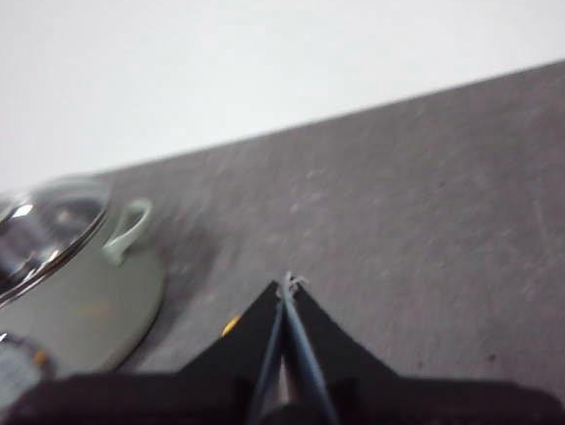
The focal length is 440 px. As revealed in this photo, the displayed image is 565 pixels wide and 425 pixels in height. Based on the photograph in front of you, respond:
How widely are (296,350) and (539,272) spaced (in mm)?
356

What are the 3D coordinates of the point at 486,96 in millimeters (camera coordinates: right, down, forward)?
(309, -175, 666)

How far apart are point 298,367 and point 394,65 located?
0.690 meters

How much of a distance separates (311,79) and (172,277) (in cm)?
40.7

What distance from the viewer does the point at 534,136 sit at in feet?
1.782

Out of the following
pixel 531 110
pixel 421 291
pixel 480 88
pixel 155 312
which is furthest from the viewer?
pixel 480 88

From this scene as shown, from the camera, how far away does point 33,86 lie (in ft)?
2.687

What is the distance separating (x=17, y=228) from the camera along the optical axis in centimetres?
48.7

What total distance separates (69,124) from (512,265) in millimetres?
801

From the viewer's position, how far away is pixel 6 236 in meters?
0.461

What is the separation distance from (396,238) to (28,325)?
13.74 inches

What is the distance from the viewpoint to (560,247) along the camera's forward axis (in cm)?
39.5

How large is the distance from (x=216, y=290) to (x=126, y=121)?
485 mm

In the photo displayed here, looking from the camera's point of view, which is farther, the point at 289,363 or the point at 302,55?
the point at 302,55

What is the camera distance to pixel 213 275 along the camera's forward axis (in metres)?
0.520

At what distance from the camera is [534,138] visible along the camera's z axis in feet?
1.776

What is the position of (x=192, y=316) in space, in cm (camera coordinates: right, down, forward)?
(-9.6, 11.0, 47.5)

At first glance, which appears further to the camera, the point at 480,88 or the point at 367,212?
the point at 480,88

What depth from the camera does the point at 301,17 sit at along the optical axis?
68.0cm

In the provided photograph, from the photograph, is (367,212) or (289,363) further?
(367,212)

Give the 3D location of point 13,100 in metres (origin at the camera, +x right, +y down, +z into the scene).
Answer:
(-0.508, -0.211, 0.844)

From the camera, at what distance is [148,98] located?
805 millimetres

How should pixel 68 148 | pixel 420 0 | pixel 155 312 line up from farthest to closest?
pixel 68 148, pixel 420 0, pixel 155 312
